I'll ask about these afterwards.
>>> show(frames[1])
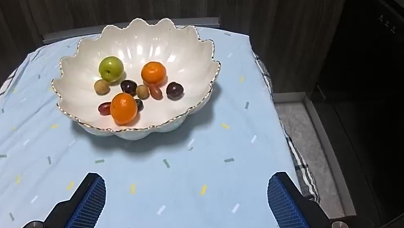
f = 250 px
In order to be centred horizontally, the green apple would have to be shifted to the right.
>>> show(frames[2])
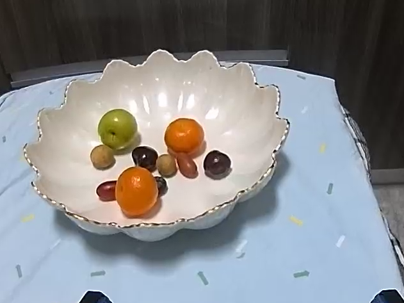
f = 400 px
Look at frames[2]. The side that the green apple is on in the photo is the left.
